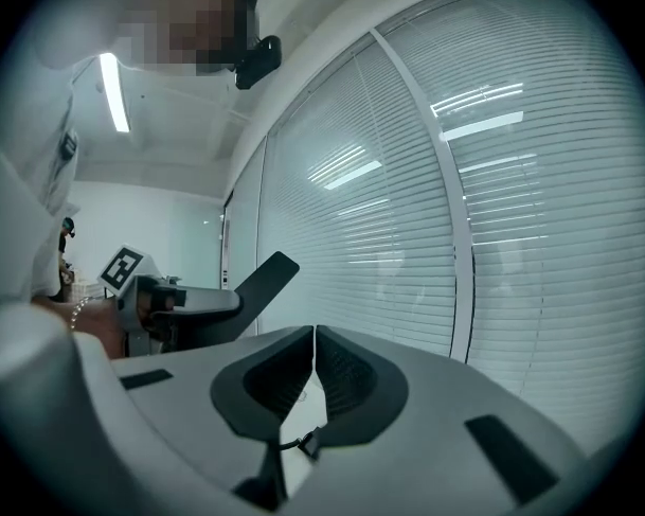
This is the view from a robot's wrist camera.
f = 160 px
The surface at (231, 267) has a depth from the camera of 173 cm.
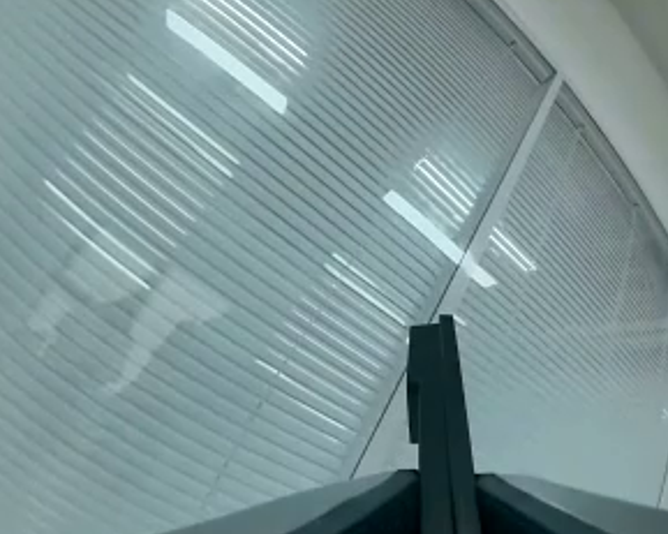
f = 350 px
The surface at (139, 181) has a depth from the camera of 50 cm.
